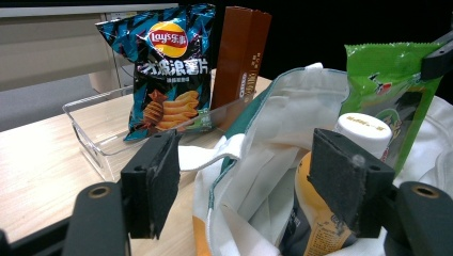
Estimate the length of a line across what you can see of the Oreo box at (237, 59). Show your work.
Physical size ~ 6.7 cm
Edges: (218, 56), (260, 63)
Size in the image = sqrt((260 - 218)**2 + (63 - 56)**2) = 43 px
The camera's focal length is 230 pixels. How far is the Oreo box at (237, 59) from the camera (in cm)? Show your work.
Distance from the camera = focal length * physical size / size in the image = 230 * 6.7 / 43 = 35.8 cm
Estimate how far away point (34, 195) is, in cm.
28.5
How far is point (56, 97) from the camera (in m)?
1.840
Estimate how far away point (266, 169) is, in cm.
32.2
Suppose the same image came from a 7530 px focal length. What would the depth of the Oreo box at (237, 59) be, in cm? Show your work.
Distance from the camera = focal length * physical size / size in the image = 7530 * 6.7 / 43 = 1173.3 cm
